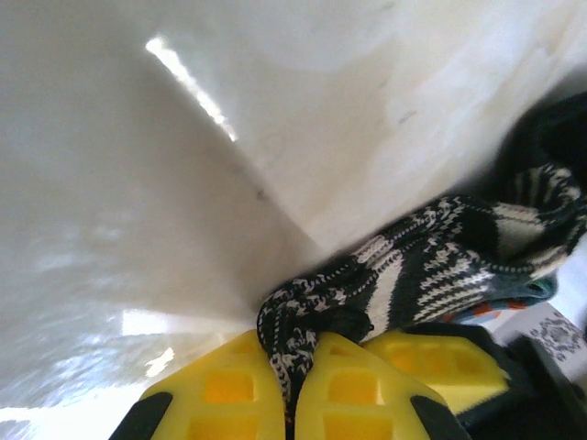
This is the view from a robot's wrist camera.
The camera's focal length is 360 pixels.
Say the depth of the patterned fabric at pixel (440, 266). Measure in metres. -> 0.098 metres
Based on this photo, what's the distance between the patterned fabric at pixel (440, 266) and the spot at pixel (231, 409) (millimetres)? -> 67 millimetres
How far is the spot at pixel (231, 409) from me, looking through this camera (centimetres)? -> 5.9 centimetres
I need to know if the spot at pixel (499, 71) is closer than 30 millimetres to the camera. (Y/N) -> N
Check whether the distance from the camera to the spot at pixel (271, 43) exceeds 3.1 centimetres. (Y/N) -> Y
